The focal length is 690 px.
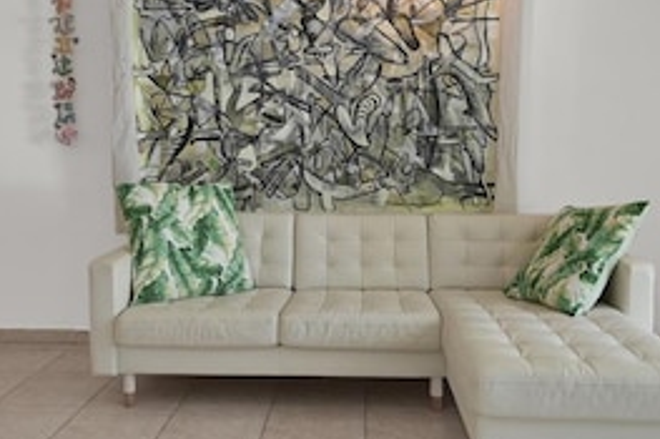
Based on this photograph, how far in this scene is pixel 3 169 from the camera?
3.79 metres

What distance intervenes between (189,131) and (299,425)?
5.24 ft

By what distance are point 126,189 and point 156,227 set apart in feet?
0.78

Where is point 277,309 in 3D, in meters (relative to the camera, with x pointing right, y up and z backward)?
(-0.22, -0.36, -2.94)

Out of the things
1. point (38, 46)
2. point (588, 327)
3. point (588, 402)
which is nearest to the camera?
point (588, 402)

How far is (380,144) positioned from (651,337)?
1578 millimetres

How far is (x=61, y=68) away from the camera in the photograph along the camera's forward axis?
365 cm

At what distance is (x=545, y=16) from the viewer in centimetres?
352

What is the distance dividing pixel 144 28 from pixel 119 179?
80 centimetres

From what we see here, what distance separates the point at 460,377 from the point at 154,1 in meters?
2.44

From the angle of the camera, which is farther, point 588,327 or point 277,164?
point 277,164

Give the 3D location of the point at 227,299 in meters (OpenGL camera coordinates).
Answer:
(-0.45, -0.34, -3.09)

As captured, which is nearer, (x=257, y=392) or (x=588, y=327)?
(x=588, y=327)

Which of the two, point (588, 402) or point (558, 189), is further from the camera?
point (558, 189)

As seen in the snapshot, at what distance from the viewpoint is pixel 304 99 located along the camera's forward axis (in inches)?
138

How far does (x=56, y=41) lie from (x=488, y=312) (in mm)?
2642

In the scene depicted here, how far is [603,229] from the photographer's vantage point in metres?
2.85

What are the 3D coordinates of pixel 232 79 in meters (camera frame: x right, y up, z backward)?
(-0.51, 0.74, -3.52)

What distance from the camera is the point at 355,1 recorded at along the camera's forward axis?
345 cm

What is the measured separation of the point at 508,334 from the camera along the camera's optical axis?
253 cm

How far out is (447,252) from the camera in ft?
10.9

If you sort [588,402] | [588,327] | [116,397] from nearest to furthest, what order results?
[588,402] → [588,327] → [116,397]

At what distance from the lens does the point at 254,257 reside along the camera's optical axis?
3.37m
